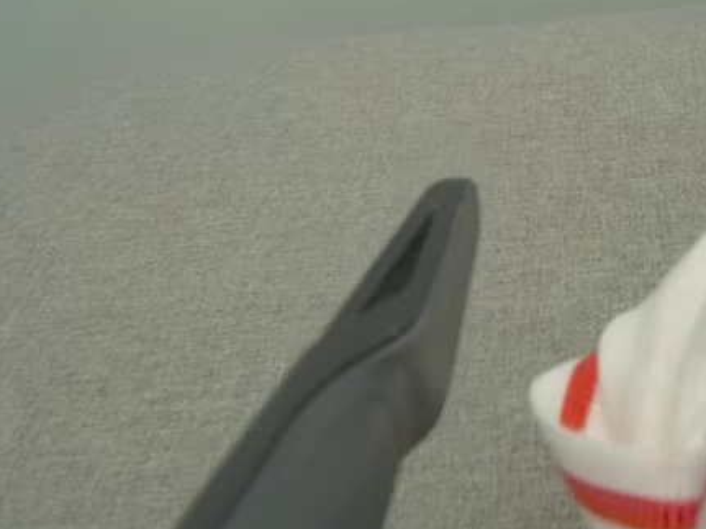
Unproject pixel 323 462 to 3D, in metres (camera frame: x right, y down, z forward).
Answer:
(-0.002, 0.017, 0.075)

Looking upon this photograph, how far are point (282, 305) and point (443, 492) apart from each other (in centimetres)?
8.3

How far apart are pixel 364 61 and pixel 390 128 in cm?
6.6

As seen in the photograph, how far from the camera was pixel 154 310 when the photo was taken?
0.272m

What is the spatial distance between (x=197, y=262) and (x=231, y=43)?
0.487 metres

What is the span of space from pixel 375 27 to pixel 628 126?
459 millimetres

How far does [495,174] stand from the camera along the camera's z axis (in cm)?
26.2

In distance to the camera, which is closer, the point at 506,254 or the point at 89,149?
the point at 506,254

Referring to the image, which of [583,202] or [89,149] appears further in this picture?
[89,149]

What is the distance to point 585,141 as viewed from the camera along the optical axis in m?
0.259

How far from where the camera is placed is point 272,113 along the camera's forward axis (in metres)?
0.332

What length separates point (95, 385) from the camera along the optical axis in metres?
0.258

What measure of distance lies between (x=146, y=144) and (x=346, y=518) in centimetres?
28.4

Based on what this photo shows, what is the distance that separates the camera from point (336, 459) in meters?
0.076

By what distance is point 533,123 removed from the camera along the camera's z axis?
276mm

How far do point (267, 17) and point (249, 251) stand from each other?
0.471 m

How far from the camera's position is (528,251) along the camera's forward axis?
0.768 feet

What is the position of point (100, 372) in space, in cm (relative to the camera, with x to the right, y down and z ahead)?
(-6.8, 2.9, 26.1)

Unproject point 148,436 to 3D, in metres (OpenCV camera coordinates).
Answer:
(-0.050, 0.044, 0.239)

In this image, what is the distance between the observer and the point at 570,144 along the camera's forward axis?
0.260 metres
